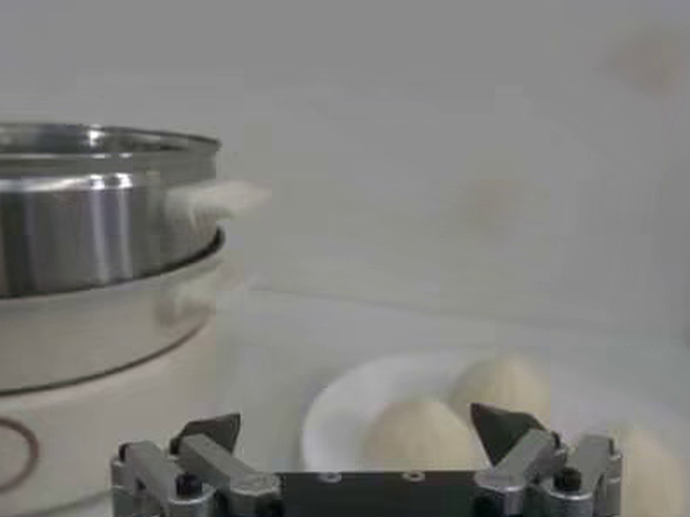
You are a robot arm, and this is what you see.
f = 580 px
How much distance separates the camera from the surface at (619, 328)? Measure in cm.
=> 69.2 centimetres
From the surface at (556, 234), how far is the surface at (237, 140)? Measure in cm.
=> 40.6 centimetres
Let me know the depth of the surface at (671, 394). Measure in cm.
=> 60.8 centimetres
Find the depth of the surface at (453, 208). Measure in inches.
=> 27.4 inches
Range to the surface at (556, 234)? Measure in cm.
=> 68.2 centimetres
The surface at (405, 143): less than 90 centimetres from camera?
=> yes
